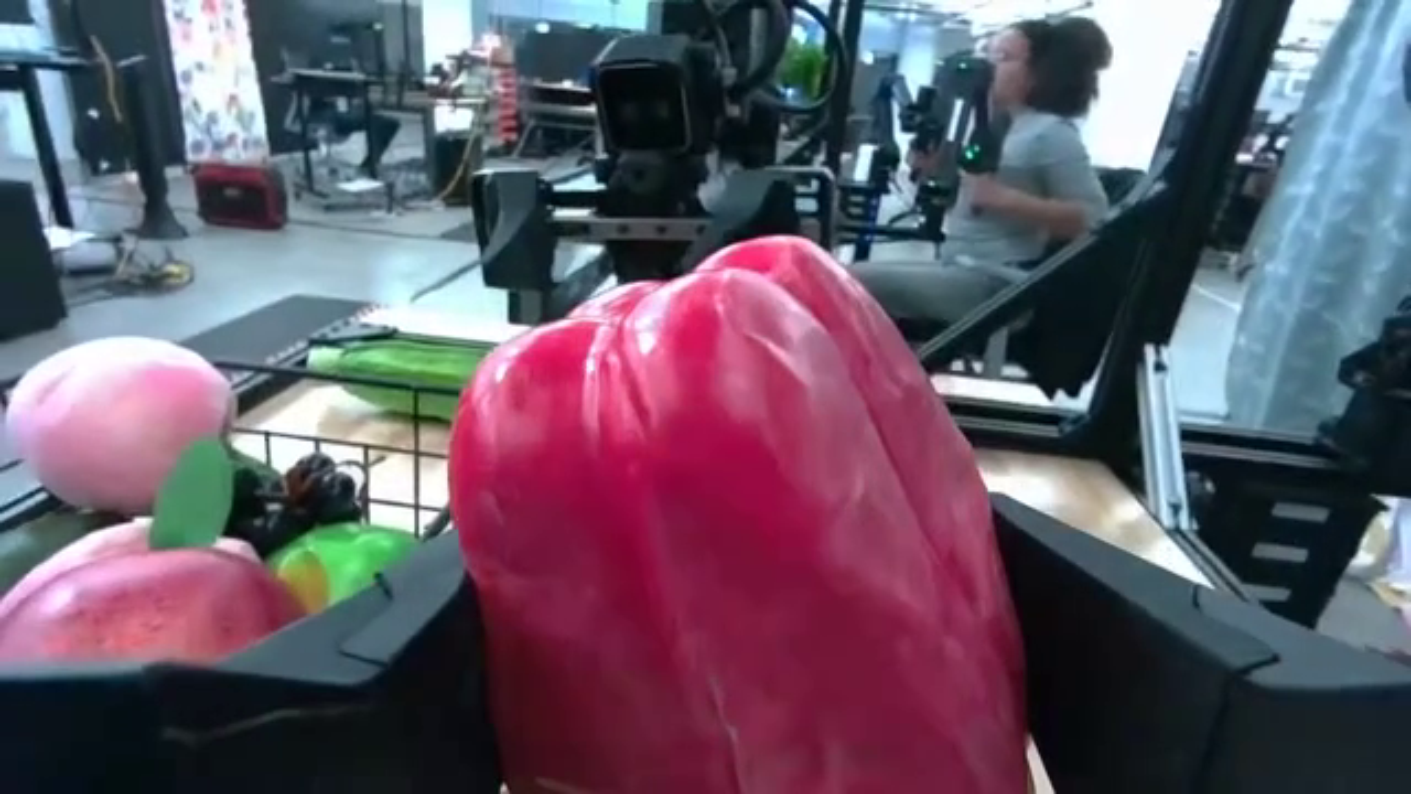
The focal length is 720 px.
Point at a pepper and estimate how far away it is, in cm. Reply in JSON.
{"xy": [519, 596], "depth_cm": 7.6}
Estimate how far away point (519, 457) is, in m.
0.077
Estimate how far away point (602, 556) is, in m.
0.074
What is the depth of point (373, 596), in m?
0.070
